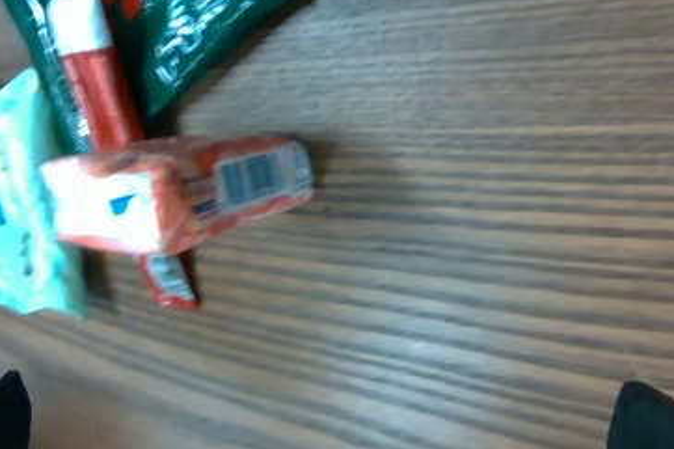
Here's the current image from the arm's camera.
Imagine arms parked at each side of the frame. Which arm, right or left, would need to stretch more to reach the small red-silver packet at x=149, y=198?
right
Where would you grab the small red-silver packet at x=149, y=198, its right or left side, to pull it out toward the nearest side edge of the image?
left
